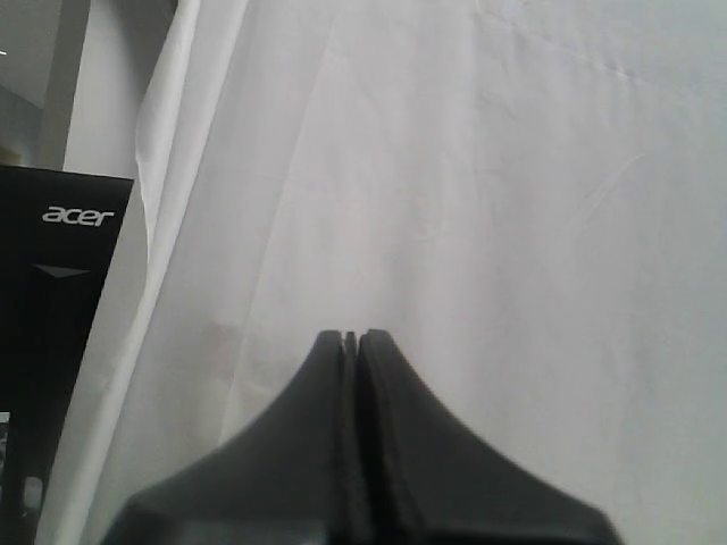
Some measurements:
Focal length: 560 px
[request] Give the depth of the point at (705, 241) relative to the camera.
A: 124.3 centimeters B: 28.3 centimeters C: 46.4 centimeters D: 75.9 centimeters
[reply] D
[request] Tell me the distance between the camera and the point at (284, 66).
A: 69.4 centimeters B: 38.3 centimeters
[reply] A
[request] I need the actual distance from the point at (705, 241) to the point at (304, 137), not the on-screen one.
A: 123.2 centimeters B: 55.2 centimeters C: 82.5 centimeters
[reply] B
